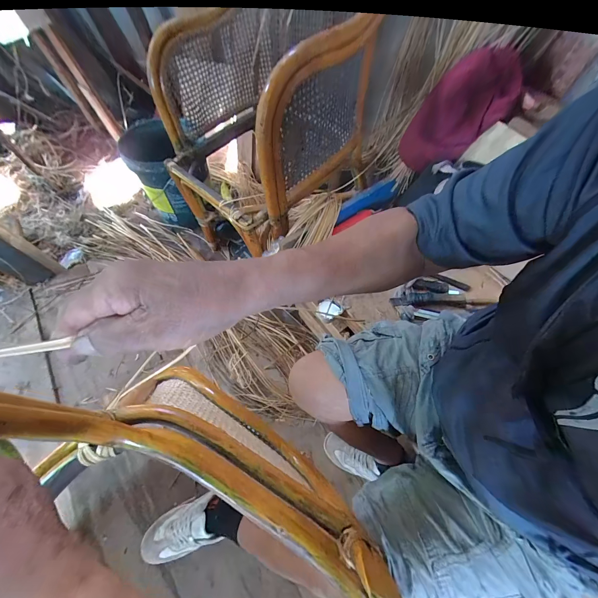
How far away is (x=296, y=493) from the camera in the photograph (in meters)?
0.377

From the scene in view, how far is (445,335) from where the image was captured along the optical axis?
1.535 ft

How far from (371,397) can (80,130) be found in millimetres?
2449

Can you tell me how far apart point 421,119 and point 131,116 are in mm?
1997

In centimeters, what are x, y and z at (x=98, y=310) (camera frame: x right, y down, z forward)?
(-11.5, 0.7, 15.8)

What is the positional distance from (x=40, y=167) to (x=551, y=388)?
7.607 feet

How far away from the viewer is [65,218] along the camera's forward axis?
145.8 centimetres

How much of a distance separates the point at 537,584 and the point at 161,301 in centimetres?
53.9

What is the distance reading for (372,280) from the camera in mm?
267

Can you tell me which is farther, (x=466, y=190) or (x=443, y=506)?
(x=443, y=506)

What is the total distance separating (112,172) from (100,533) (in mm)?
1618

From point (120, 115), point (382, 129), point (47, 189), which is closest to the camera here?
point (382, 129)

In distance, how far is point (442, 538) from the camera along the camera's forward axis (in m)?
0.370

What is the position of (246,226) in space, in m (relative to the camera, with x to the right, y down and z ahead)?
(-0.126, -0.174, 0.660)

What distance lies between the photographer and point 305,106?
1.920 ft

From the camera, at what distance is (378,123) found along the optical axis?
0.890 meters

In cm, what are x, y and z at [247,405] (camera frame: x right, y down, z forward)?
(-15.3, 31.5, 81.5)

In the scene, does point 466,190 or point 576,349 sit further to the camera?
point 466,190

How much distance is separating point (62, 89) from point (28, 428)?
2.272m

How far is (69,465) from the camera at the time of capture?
0.322 m

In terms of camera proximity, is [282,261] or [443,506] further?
[443,506]

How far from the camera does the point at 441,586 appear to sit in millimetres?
351

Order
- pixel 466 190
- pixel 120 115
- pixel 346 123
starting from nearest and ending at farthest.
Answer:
1. pixel 466 190
2. pixel 346 123
3. pixel 120 115
